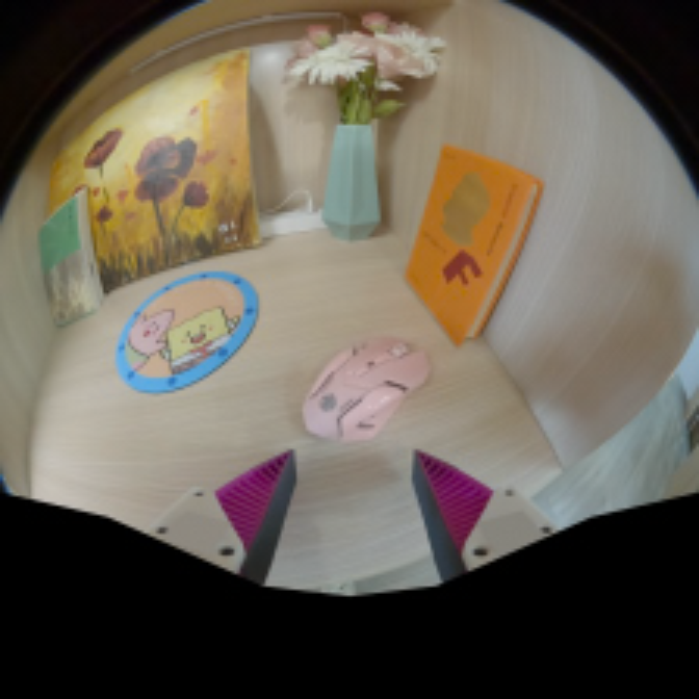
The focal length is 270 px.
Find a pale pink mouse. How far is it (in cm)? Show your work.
Location: (363, 388)
Edges: (332, 359), (391, 414)
Size in the image = sqrt((391 - 332)^2 + (414 - 359)^2) = 81 px
Physical size: about 6.4 cm
Depth = focal length * physical size / size in the image = 270 * 6.4 / 81 = 21.3 cm
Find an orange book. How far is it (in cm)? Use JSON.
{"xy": [469, 235], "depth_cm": 22.6}
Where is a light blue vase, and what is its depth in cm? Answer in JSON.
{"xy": [354, 173], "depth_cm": 33.4}
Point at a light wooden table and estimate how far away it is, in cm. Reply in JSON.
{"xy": [282, 422], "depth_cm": 21.9}
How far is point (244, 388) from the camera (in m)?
0.240
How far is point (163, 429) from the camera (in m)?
0.204
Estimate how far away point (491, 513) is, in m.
0.079
